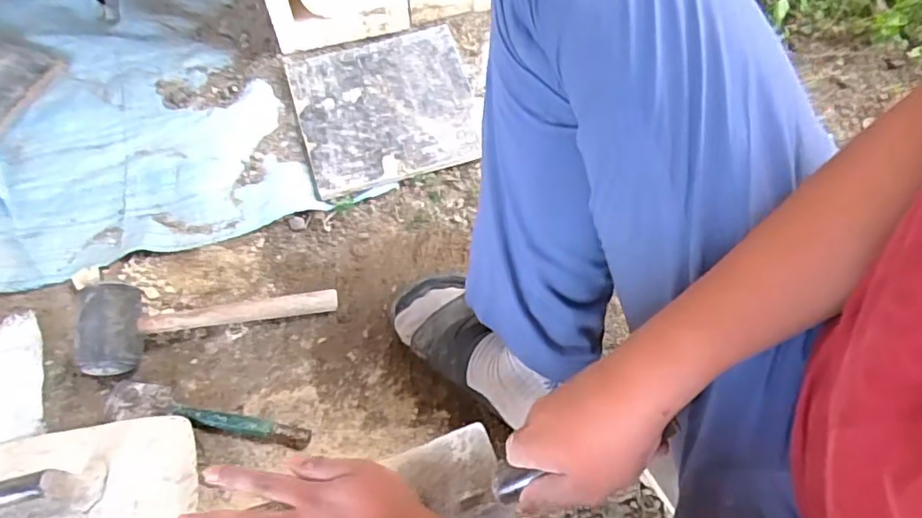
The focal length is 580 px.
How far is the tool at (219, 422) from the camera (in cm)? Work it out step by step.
Edges: (107, 397), (311, 431)
Real size across the line of sight ≈ 23.0 cm
Size in the image = √((311 − 107)² + (431 − 397)²) = 207 px
Distance = focal length × real size / size in the image = 580 × 23.0 / 207 = 64.4 cm
